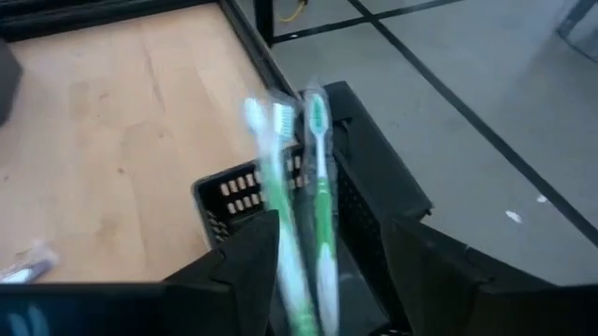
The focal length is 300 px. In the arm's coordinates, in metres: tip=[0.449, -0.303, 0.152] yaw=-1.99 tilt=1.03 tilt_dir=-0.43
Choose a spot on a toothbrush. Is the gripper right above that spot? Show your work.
Toothbrush: at (327, 273)
Spot straight below the gripper: (312, 303)
Offset right in the picture ~ 0.011 m
Offset up in the picture ~ 0.018 m
Picture right, in the arm's axes = (cos(yaw), sin(yaw)) = (cos(-1.99), sin(-1.99)) = (-0.407, -0.913)
Picture up, in the arm's axes = (-sin(yaw), cos(yaw)) = (0.913, -0.407)
Move = offset right * picture right + offset up * picture up = 0.011 * (-0.407, -0.913) + 0.018 * (0.913, -0.407) = (0.012, -0.017) m
New position = tip + move = (0.449, -0.303) + (0.012, -0.017) = (0.461, -0.320) m
Length of the move = sqrt(0.012**2 + (-0.017)**2) = 0.021 m
Lined up (within 0.02 m)? 0.021 >= 0.02, so no
